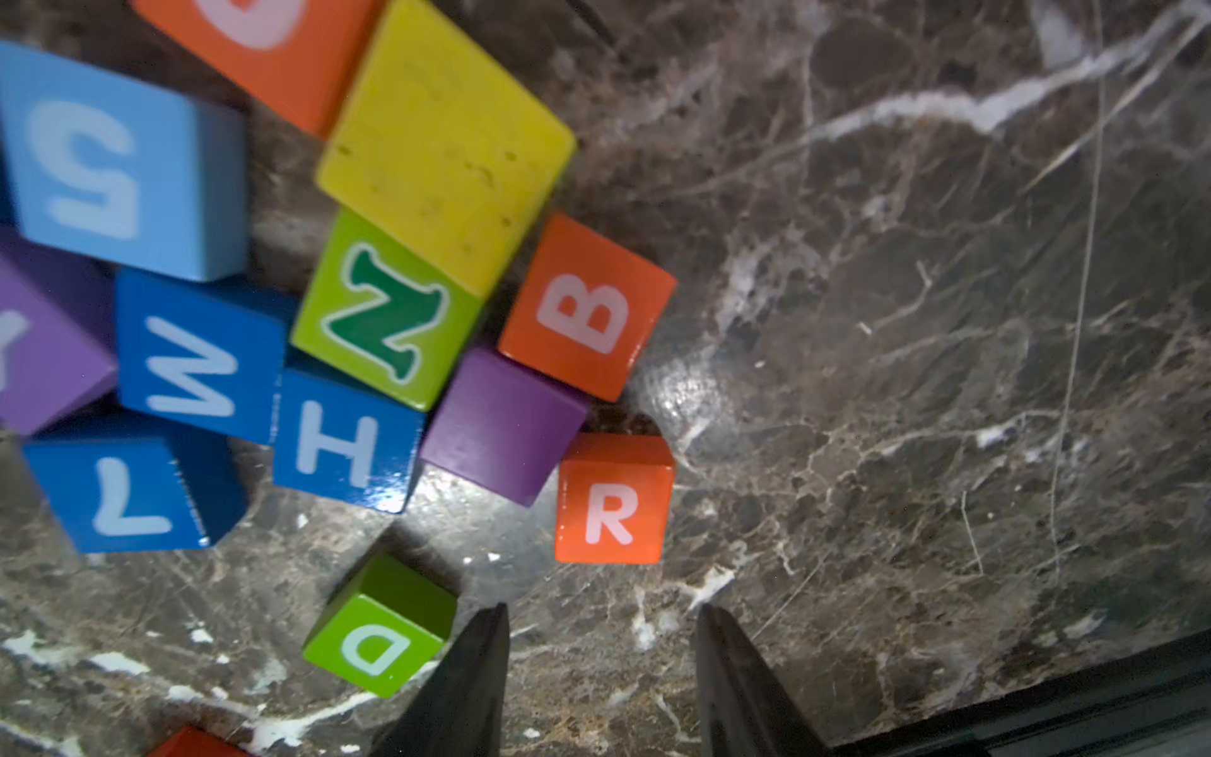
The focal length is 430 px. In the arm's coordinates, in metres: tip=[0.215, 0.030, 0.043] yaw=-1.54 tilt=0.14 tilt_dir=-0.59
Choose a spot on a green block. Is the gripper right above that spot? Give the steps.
Green block: at (380, 632)
Where the gripper would land: (595, 557)
Offset right in the image ≈ -0.061 m
Offset up in the image ≈ -0.021 m
Image right, in the arm's axes = (cos(yaw), sin(yaw)) = (cos(-1.54), sin(-1.54)) = (0.031, -1.000)
Image up, in the arm's axes = (-sin(yaw), cos(yaw)) = (1.000, 0.031)
Move = offset right × image right + offset up × image up = -0.061 × (0.031, -1.000) + (-0.021) × (1.000, 0.031) = (-0.023, 0.060) m
New position = tip + move = (0.215, 0.030) + (-0.023, 0.060) = (0.192, 0.090) m
Distance to move = √((-0.023)² + 0.060²) = 0.064 m
Lined up (within 0.02 m)? 0.064 ≥ 0.02, so no
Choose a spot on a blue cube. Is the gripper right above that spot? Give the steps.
Blue cube: at (204, 337)
Where the gripper would land: (595, 557)
Offset right in the image ≈ -0.080 m
Offset up in the image ≈ 0.058 m
Image right, in the arm's axes = (cos(yaw), sin(yaw)) = (cos(-1.54), sin(-1.54)) = (0.031, -1.000)
Image up, in the arm's axes = (-sin(yaw), cos(yaw)) = (1.000, 0.031)
Move = offset right × image right + offset up × image up = -0.080 × (0.031, -1.000) + 0.058 × (1.000, 0.031) = (0.056, 0.082) m
New position = tip + move = (0.215, 0.030) + (0.056, 0.082) = (0.271, 0.112) m
Distance to move = √(0.056² + 0.082²) = 0.099 m
Lined up (within 0.02 m)? 0.099 ≥ 0.02, so no
